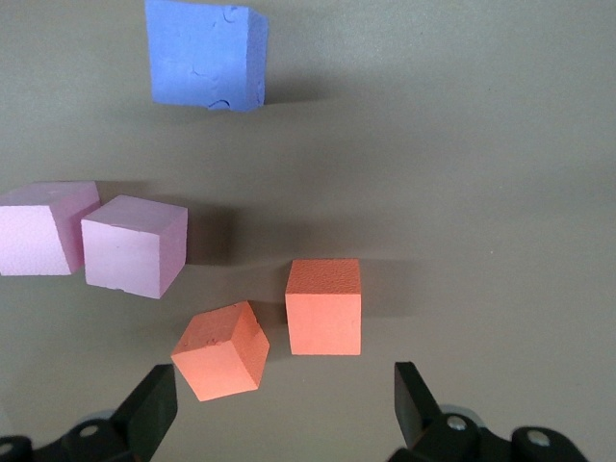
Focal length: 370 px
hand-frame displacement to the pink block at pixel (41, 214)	187 mm left, 60 mm up and 120 mm forward
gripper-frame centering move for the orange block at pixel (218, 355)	67 mm left and 65 mm down
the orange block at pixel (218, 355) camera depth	323 mm
